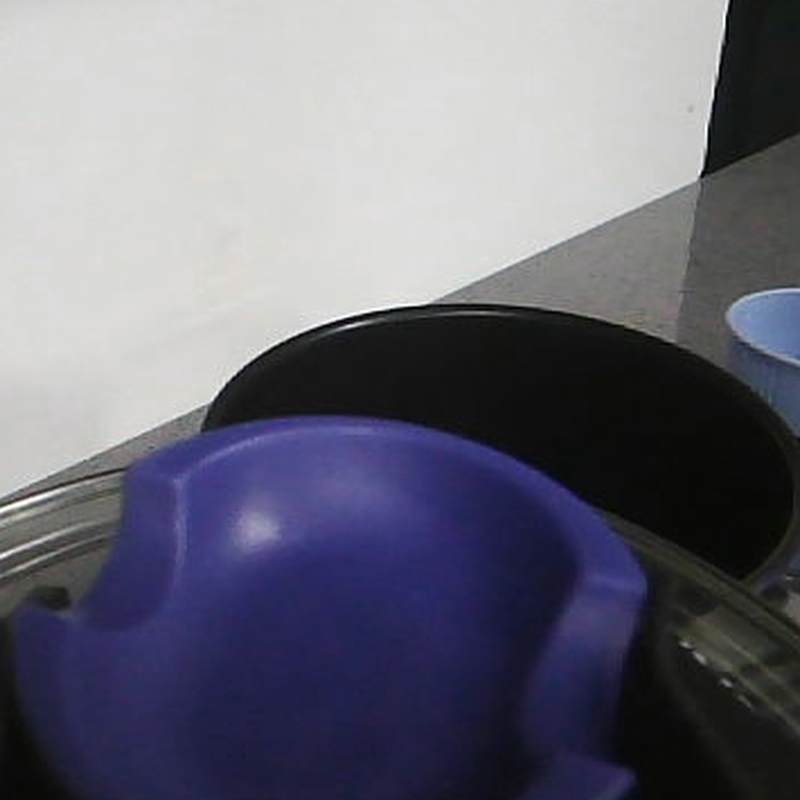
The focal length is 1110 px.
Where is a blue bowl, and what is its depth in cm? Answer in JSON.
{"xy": [327, 688], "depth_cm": 10.5}
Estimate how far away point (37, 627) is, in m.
0.096
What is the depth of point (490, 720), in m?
0.100
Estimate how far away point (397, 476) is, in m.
0.119
